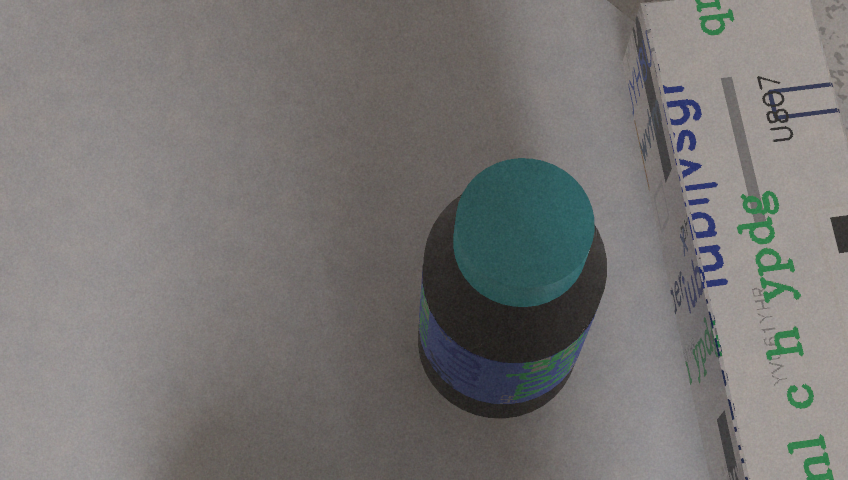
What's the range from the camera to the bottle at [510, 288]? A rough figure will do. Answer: Approx. 34 centimeters.
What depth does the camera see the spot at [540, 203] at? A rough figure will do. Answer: Approx. 35 centimeters.
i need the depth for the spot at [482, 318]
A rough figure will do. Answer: Approx. 36 centimeters.
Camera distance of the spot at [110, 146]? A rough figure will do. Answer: Approx. 45 centimeters.
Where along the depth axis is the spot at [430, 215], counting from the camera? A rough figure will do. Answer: Approx. 44 centimeters.
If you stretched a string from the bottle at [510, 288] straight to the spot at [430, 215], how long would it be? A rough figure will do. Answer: Approx. 10 centimeters.
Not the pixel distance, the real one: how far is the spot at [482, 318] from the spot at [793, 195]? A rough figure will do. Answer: Approx. 10 centimeters.
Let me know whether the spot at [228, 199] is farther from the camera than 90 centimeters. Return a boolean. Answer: False
